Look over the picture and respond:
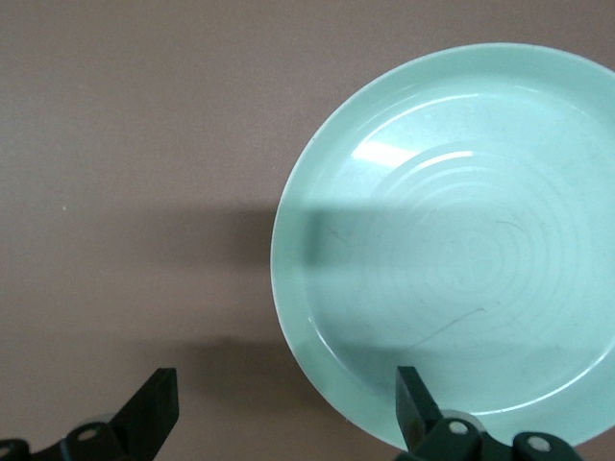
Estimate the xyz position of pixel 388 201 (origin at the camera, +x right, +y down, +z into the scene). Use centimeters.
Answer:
(3.7, -1.6, 17.6)

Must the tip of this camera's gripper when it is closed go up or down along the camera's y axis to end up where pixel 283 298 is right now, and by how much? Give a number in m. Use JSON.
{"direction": "up", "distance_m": 0.031}

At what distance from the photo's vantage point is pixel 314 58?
16.9 centimetres

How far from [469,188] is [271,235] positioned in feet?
0.32

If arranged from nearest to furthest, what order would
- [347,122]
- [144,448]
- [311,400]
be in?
1. [144,448]
2. [347,122]
3. [311,400]

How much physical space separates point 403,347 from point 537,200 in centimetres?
9.4

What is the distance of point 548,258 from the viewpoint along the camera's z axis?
17.3 cm

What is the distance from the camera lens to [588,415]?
0.18 m

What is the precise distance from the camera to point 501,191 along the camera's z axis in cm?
17.0

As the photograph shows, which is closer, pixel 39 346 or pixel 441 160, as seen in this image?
pixel 441 160

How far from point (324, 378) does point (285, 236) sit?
74mm

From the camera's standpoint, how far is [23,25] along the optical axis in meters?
0.18

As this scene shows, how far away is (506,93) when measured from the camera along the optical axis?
163 mm

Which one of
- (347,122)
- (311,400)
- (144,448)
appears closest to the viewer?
(144,448)

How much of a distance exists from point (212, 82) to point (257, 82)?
0.02 metres

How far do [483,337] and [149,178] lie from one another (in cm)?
18.2

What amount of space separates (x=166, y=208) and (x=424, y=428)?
147 millimetres

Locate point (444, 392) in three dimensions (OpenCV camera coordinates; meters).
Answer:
(0.068, 0.080, 0.187)

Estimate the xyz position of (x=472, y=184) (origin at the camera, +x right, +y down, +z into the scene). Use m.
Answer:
(0.075, -0.023, 0.171)

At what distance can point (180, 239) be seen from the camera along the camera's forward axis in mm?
186

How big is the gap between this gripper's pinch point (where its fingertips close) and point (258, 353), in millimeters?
33

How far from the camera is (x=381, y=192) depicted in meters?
0.18

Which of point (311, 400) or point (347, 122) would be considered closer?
point (347, 122)

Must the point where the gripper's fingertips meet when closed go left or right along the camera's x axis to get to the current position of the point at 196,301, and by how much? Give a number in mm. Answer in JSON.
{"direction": "left", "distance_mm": 48}

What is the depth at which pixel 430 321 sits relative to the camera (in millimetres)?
182

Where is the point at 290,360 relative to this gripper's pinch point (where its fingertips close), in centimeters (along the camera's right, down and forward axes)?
(0.0, 0.3, 2.9)

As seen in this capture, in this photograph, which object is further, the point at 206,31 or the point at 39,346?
the point at 39,346
